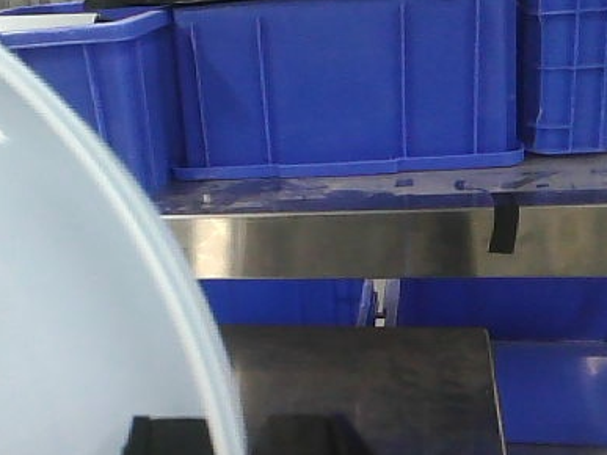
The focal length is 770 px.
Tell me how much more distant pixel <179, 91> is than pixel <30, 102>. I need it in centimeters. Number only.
68.3
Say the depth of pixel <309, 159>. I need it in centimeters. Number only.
79.6
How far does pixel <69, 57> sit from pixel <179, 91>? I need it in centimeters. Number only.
13.1
